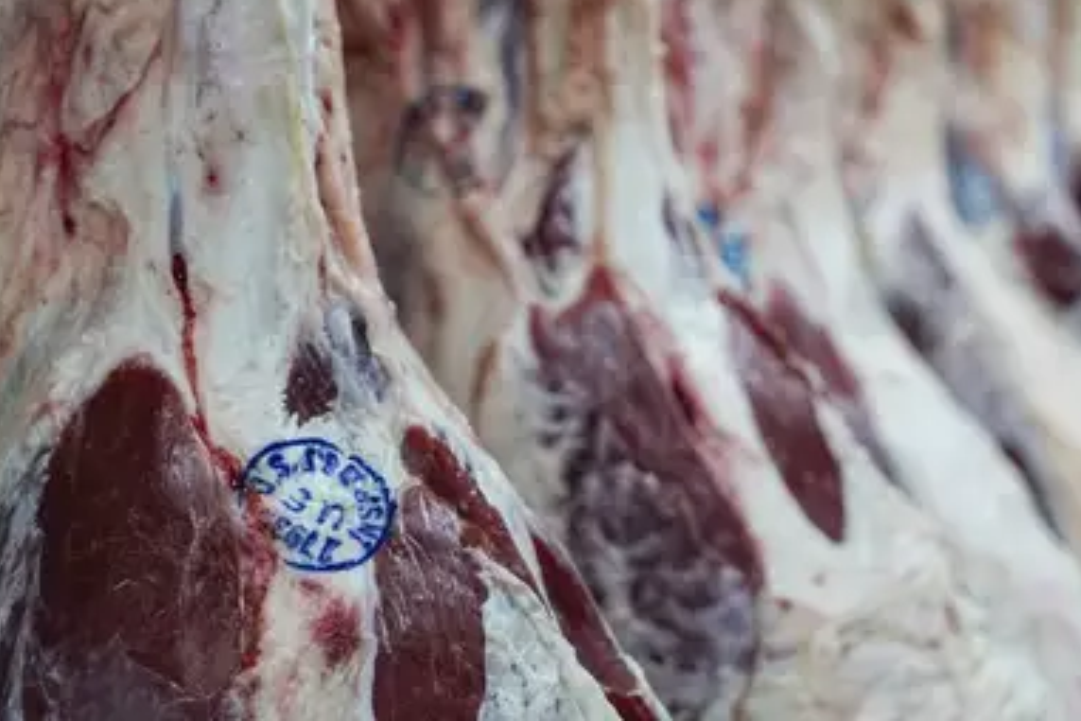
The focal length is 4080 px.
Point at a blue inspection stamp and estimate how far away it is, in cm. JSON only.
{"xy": [319, 503], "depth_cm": 152.0}
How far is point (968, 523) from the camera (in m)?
2.07
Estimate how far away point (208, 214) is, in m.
1.53
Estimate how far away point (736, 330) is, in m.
1.88
